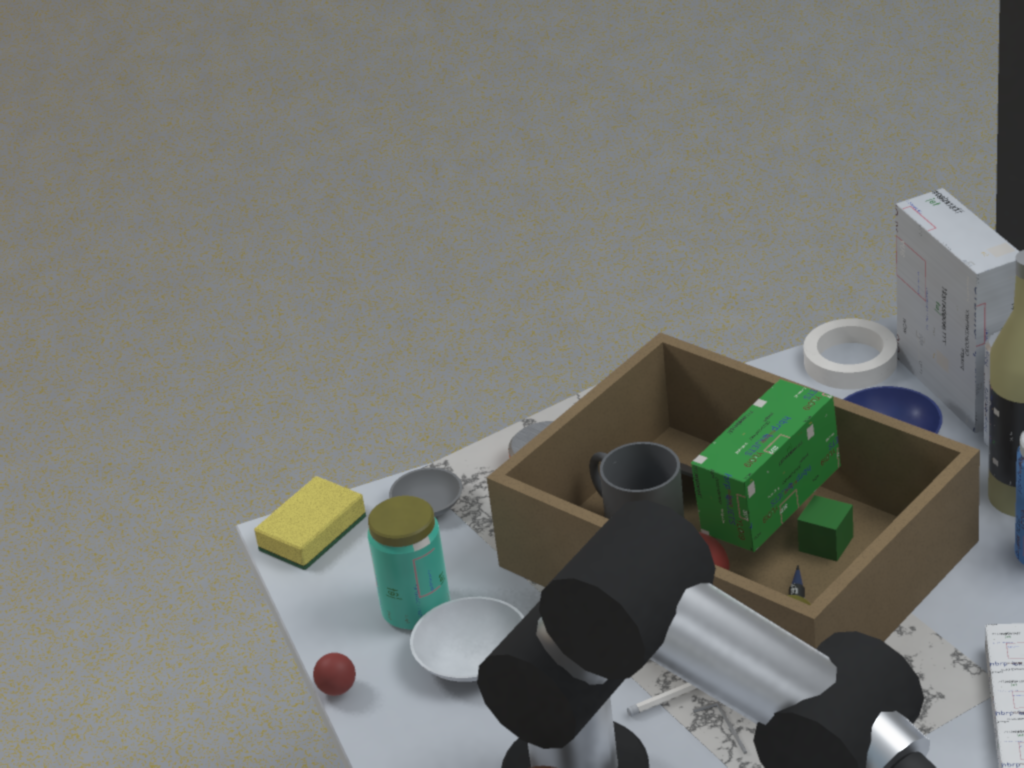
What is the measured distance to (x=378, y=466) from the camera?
3729 mm

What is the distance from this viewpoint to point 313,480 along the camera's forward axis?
2626mm

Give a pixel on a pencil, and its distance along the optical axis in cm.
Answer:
(660, 699), 232.6 cm

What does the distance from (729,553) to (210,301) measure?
6.071ft

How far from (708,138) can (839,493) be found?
1955mm

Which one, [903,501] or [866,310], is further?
[866,310]

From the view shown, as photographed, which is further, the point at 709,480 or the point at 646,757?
the point at 709,480

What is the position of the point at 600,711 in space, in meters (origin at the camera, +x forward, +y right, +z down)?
(2.155, 0.080, 0.295)

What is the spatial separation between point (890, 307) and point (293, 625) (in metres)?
1.718

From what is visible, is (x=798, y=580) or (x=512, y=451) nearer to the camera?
(x=798, y=580)

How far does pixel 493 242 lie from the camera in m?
4.216

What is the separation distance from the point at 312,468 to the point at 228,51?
1.446m

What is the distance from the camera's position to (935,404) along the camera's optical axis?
2.614 metres

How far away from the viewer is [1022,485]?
237.7cm

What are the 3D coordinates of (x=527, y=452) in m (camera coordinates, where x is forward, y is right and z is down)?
(2.481, 0.016, 0.071)

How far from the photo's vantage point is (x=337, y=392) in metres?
3.900

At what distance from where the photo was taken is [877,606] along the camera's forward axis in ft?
7.650

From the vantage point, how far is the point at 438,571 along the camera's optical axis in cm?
242.9

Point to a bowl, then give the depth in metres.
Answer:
(461, 635), 2.438 metres
